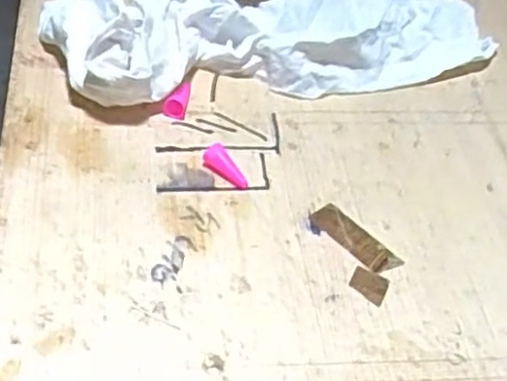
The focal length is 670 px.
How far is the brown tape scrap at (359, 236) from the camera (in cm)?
40.8
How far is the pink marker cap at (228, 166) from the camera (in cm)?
43.4
